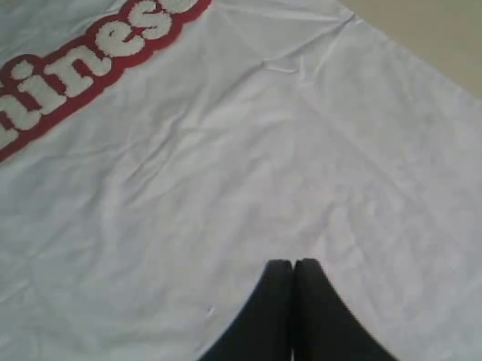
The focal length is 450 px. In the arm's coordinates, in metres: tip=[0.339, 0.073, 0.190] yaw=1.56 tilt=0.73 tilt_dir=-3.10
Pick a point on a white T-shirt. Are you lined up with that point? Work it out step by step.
White T-shirt: at (220, 127)
Going straight down, the gripper lands at: (299, 324)
Gap right in the image ≈ -0.069 m
Gap up in the image ≈ 0.159 m
Image right, in the arm's axes = (cos(yaw), sin(yaw)) = (cos(1.56), sin(1.56)) = (0.011, 1.000)
Image up, in the arm's axes = (-sin(yaw), cos(yaw)) = (-1.000, 0.011)
Move = gap right × image right + gap up × image up = -0.069 × (0.011, 1.000) + 0.159 × (-1.000, 0.011) = (-0.160, -0.067) m
Target = tip + move = (0.339, 0.073) + (-0.160, -0.067) = (0.179, 0.006) m
Distance to move = √((-0.160)² + (-0.067)²) = 0.173 m
Lined up (within 0.02 m)? 0.173 ≥ 0.02, so no
